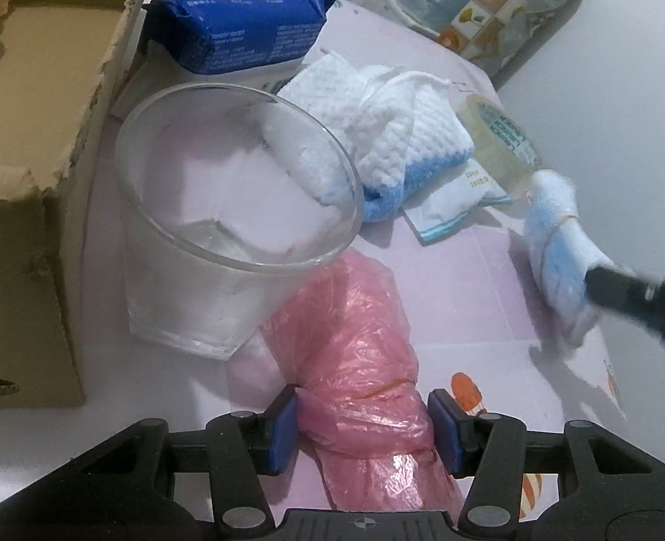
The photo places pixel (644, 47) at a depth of 64.0 centimeters.
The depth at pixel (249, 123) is 14.2 centimeters.
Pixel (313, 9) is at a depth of 20.6 centimeters.
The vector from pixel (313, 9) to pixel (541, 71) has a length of 97.7 centimeters.
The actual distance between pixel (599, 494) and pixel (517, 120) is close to 112.6 centimeters.
